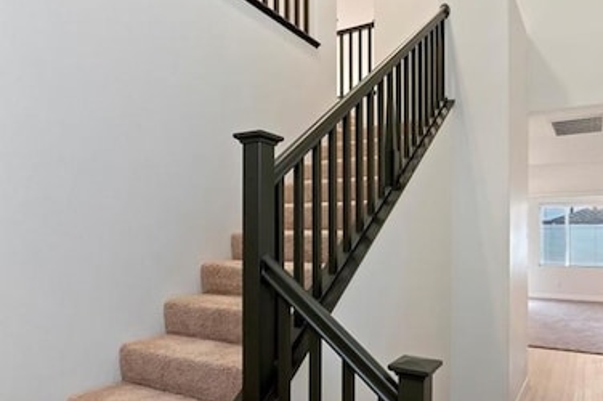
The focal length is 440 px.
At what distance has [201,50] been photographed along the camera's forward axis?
119 inches

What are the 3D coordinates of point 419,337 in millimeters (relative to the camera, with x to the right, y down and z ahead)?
(777, 901, 2727)

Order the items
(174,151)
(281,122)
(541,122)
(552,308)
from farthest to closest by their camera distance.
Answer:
(552,308) > (541,122) > (281,122) > (174,151)

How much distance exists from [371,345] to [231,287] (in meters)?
0.94

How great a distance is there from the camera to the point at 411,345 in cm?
261

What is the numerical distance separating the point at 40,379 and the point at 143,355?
0.40 metres

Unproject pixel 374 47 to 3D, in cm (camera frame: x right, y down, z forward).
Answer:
(96, -193, 552)

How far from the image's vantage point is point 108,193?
97.3 inches

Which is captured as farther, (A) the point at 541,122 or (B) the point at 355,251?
(A) the point at 541,122

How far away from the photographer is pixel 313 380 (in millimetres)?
1462

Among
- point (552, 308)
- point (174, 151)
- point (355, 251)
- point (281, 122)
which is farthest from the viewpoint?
point (552, 308)

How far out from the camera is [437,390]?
9.83 feet

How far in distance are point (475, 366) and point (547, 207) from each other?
7.97 metres

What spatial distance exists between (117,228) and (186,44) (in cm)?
122

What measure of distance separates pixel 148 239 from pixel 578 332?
6.44m

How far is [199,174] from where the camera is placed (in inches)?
117

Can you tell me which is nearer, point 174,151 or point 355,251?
point 355,251

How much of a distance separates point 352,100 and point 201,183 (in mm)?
1274

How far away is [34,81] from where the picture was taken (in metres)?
2.24

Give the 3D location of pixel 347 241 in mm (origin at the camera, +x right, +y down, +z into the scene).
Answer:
(236, 203, 2126)

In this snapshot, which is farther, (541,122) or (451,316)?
(541,122)

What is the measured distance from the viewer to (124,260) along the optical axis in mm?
2514

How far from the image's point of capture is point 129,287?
8.28 ft
